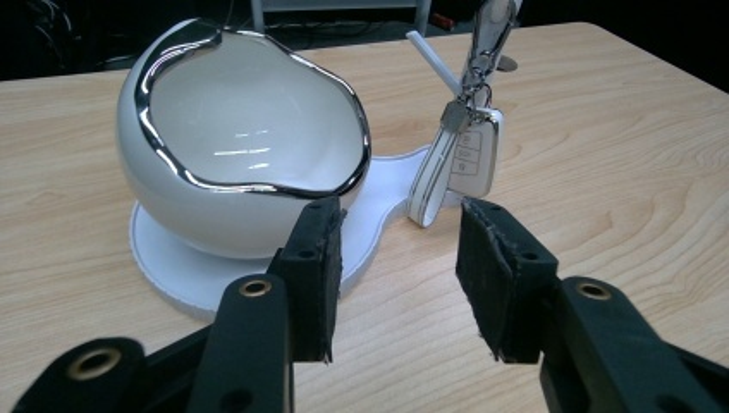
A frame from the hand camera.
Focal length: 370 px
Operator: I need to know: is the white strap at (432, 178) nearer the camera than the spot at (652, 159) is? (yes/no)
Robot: yes
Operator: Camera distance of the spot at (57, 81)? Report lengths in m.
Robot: 0.356 m
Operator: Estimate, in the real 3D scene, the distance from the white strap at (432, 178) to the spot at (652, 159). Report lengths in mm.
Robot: 256 mm
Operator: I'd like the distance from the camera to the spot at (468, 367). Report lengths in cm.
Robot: 20.8 cm
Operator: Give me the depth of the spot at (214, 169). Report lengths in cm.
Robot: 23.8 cm
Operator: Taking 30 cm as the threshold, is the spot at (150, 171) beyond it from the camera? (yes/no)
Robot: no
